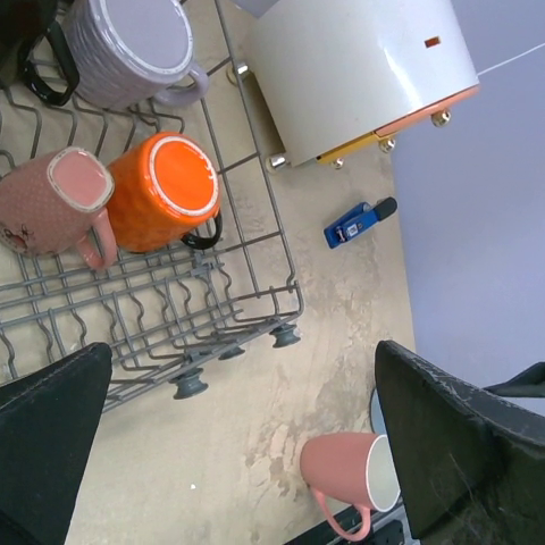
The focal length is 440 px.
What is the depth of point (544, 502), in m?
0.061
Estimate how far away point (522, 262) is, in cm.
75.2
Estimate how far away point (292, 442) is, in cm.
54.8
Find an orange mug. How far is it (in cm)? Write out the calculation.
Pixel: (166, 195)
Edges: (160, 133), (166, 244)
Span in the image = √((166 - 160)² + (244 - 133)²) = 111 px
Actual span ≈ 9.5 cm
Depth = focal length × actual span / span in the image = 440 × 9.5 / 111 = 37.7 cm
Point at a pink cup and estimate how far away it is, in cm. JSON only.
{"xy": [45, 207], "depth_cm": 29.1}
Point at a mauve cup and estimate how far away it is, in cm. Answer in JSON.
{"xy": [131, 45], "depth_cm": 35.1}
